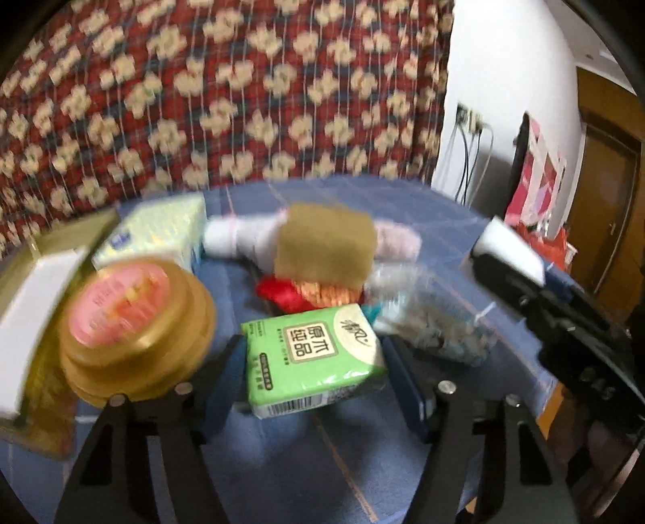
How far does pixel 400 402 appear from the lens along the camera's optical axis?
0.271ft

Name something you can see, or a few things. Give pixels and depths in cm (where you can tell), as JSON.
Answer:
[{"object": "clear cotton-swab bag", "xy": [435, 327]}, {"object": "red pouch", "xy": [282, 294], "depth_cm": 16.7}, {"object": "pink-white plush", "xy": [242, 238], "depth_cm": 21.7}, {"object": "tissue box", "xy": [157, 234], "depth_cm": 17.7}, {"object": "round gold tin", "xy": [133, 327], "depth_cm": 9.9}, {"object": "open gold rectangular tin", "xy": [36, 298]}]

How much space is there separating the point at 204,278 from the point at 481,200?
1.02 m

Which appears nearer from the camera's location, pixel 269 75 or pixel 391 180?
pixel 269 75

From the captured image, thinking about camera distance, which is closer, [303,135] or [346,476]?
[346,476]

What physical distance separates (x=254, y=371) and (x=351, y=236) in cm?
10.3

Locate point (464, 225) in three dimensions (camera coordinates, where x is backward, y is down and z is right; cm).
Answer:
(-39.7, -9.5, 28.1)

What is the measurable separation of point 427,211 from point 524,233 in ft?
2.25

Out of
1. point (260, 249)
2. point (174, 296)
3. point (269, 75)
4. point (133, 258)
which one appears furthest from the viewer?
point (269, 75)

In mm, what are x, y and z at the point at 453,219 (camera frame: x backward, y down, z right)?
(-413, -109, 267)

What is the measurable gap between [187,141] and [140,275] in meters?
0.39

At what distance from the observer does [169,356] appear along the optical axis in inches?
4.09

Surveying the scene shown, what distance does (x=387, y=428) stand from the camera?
0.12 metres

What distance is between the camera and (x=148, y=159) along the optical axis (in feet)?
1.20

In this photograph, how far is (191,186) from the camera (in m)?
0.45

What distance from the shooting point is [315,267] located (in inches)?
6.37

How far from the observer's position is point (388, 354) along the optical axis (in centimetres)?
10.5

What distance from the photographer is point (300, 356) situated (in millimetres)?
107
